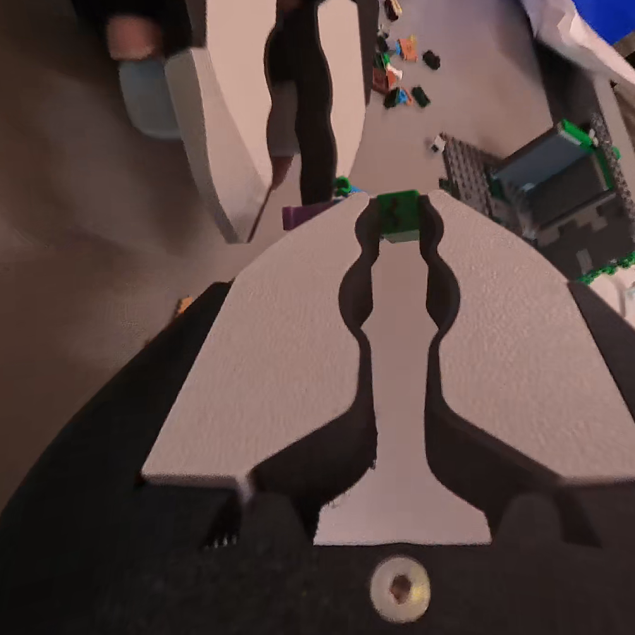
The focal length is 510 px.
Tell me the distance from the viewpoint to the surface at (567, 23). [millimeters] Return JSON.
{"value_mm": 421}
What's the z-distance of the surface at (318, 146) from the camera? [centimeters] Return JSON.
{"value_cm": 17.6}
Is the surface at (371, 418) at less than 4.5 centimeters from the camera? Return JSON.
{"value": false}
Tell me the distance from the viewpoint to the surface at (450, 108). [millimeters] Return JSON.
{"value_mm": 366}
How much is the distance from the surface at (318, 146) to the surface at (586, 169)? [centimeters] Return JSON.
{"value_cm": 24.8}
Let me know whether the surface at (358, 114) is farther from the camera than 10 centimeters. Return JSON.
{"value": true}
